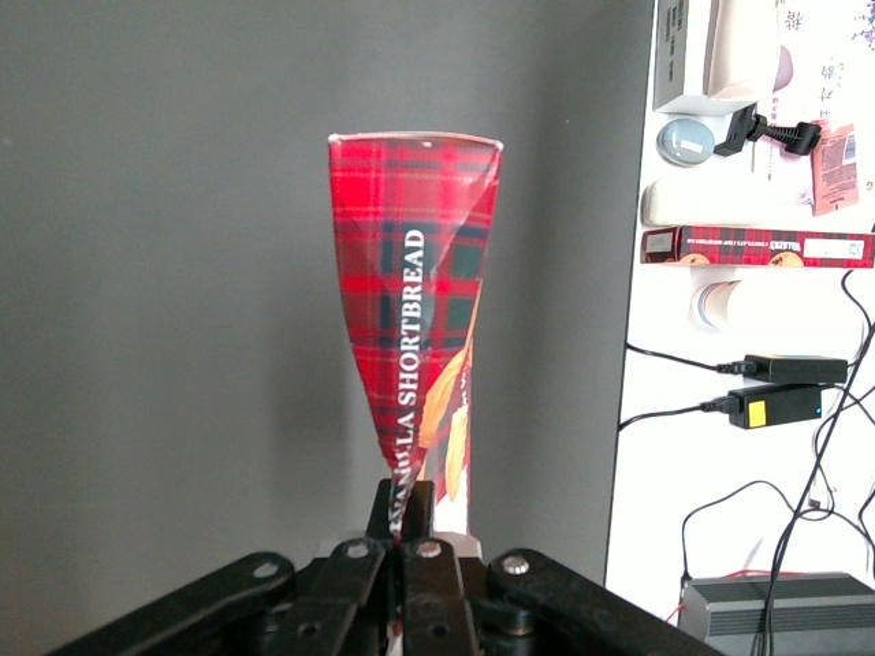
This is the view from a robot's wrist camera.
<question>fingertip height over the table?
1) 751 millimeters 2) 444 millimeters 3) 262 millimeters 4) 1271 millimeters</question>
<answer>2)</answer>
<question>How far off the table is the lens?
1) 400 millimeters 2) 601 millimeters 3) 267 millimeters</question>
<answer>2)</answer>
